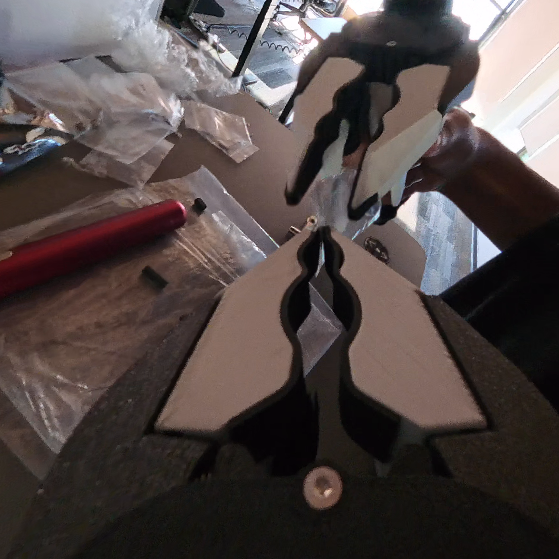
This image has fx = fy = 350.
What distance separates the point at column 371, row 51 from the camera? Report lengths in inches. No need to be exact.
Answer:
approximately 7 inches
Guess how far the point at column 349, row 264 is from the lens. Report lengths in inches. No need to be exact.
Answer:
approximately 4 inches
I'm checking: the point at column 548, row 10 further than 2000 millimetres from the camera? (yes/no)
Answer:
yes
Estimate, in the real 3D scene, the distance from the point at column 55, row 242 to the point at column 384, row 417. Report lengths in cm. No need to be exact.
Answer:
approximately 19 centimetres
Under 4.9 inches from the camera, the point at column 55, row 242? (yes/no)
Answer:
no
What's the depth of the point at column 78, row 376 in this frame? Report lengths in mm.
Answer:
approximately 181 millimetres
